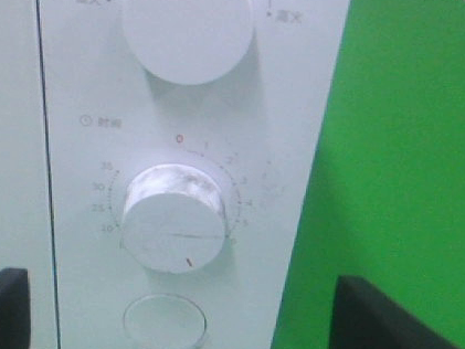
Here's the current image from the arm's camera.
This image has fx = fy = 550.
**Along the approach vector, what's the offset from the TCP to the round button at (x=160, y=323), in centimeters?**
9.7 centimeters.

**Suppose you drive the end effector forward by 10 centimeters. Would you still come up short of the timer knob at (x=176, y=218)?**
Nope.

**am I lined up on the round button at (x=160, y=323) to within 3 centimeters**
Nope.

